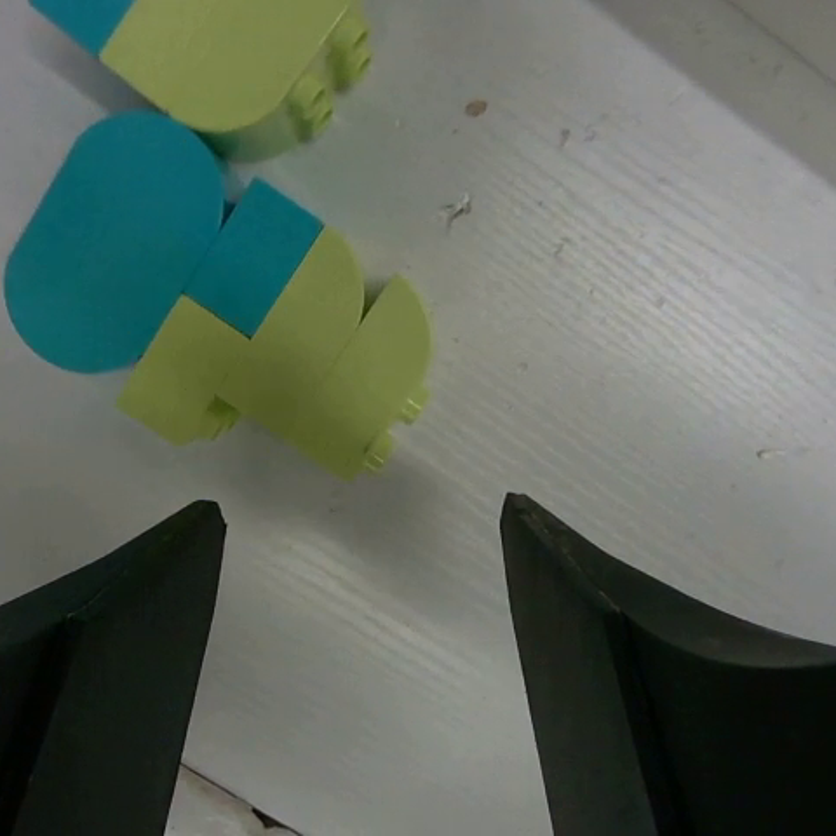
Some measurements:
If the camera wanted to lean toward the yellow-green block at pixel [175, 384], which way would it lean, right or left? Left
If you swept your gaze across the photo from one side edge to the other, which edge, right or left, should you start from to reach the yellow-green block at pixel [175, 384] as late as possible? Right
